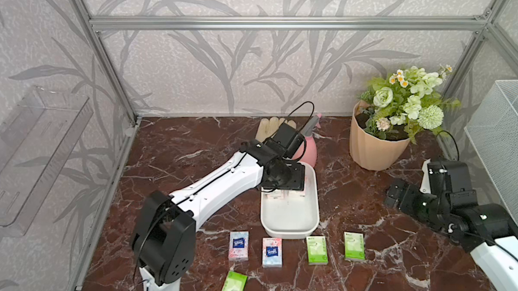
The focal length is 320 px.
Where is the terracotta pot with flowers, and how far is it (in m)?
(395, 109), 0.875 m
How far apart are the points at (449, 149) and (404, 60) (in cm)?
38.0
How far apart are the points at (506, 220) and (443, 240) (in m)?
0.46
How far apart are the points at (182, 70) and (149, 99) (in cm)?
20.2
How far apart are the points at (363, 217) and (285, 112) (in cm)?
51.2
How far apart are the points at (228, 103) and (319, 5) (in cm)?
49.5
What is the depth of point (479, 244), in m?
0.49
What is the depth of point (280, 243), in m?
0.89
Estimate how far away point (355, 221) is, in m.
0.95
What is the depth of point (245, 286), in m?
0.81
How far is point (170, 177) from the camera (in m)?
1.06
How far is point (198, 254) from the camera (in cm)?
88.6
